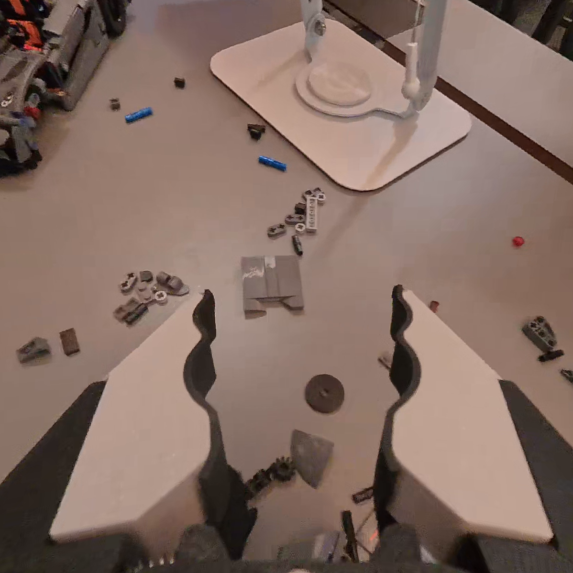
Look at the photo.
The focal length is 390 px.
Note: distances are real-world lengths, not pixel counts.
Input: If I drew a straight line from pixel column 457, row 165 to pixel column 42, row 155, how long would it be?
Output: About 34.7 cm, straight-line.
Input: If I drew a straight line from pixel column 147, row 553 to pixel column 167, row 515, how long would it be?
Output: About 0.7 cm, straight-line.
Input: If I drew a straight line from pixel column 296, row 298 to pixel column 413, row 252, how long would it be?
Output: About 10.1 cm, straight-line.
Input: is pixel column 457, row 165 behind pixel column 167, row 515 depth-wise
Reply YES or NO.
Output: YES.
